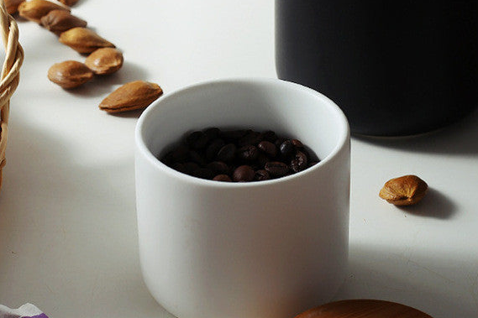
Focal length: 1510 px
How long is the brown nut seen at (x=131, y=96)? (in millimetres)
30 mm
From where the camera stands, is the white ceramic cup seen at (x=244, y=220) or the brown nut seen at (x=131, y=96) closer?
the white ceramic cup
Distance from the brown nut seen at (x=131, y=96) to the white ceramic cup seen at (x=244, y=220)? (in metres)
0.165 m
